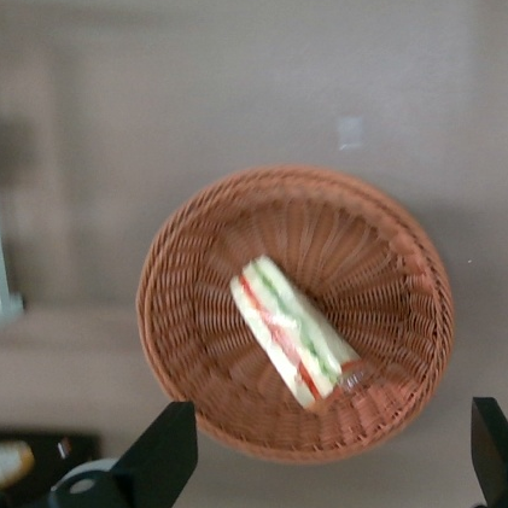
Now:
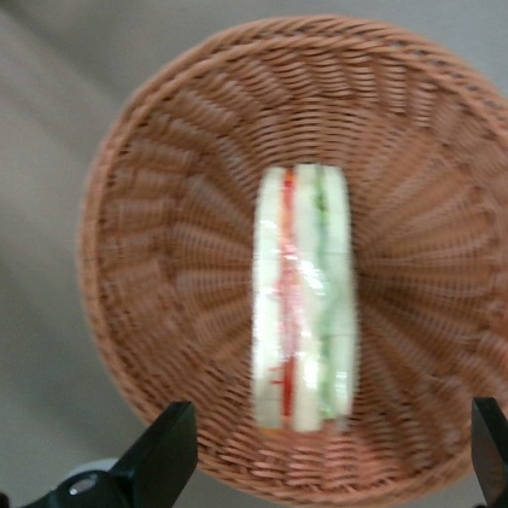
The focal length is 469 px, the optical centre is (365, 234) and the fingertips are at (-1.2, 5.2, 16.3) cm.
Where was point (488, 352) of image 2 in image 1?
[416, 327]
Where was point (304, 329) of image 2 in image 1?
[296, 348]
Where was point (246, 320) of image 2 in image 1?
[265, 358]
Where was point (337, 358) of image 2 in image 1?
[321, 350]
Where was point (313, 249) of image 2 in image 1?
[276, 307]
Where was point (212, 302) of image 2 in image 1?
[237, 354]
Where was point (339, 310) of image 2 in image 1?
[308, 328]
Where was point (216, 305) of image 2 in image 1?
[241, 356]
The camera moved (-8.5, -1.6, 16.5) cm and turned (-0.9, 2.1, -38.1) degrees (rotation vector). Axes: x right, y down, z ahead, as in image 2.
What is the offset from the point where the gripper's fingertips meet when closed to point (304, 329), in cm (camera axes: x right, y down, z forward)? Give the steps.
In image 1: (296, 348)
Lens distortion: small
With the camera's turn undone = (296, 348) rotated by (0.9, -2.1, 38.1) degrees = (226, 269)
Disparity in x = 226 - 304 = -78 px
Pixels from centre = 226 - 365 = -139 px
Depth = (focal length · move right - pixels from centre · move ahead) / disparity = (469 · (-8.5) - (-139) · 16.5) / (-78) = (-3986.5 - (-2293.5)) / (-78) = -1693 / (-78) = 21.7 cm
Right of the camera = (x - centre x) · depth / focal length = (304 - 365) · 21.7 / 469 = -2.8 cm
Down from the camera = (y - centre y) · depth / focal length = (329 - 234) · 21.7 / 469 = 4.4 cm
Offset = (right, down, depth) - fingertips = (-2.8, 4.4, 21.7) - (-1.2, 5.2, 16.3) = (-1.6, -0.8, 5.4) cm
If I closed now, would that point be between the fingertips? no
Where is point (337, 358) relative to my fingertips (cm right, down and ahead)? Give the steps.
In image 1: (321, 350)
Lens distortion: small
With the camera's turn undone = (321, 350) rotated by (0.9, -2.1, 38.1) degrees = (245, 286)
Disparity in x = 245 - 337 = -92 px
Pixels from centre = 245 - 365 = -120 px
Depth = (focal length · move right - pixels from centre · move ahead) / disparity = (469 · (-8.5) - (-120) · 16.5) / (-92) = (-3986.5 - (-1980)) / (-92) = -2006.5 / (-92) = 21.8 cm
Right of the camera = (x - centre x) · depth / focal length = (337 - 365) · 21.8 / 469 = -1.3 cm
Down from the camera = (y - centre y) · depth / focal length = (358 - 234) · 21.8 / 469 = 5.8 cm
Offset = (right, down, depth) - fingertips = (-1.3, 5.8, 21.8) - (-1.2, 5.2, 16.3) = (-0.1, 0.6, 5.5) cm
If I closed now, would that point be between the fingertips? no
